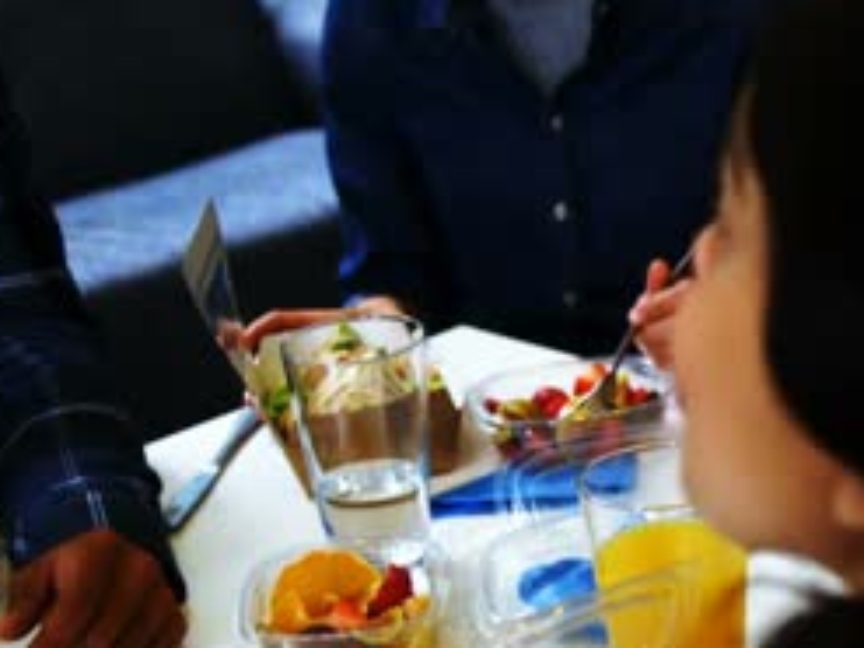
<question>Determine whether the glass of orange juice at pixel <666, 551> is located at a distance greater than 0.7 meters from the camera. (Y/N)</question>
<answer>Y</answer>
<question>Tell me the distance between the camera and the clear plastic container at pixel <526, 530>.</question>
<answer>1.73 meters</answer>
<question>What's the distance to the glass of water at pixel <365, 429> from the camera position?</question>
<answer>1.75 meters</answer>
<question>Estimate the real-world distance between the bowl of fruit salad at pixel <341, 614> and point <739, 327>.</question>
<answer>0.52 meters</answer>
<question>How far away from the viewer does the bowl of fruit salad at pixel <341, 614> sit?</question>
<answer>1.62 meters</answer>
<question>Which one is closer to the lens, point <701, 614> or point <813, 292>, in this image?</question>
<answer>point <813, 292></answer>
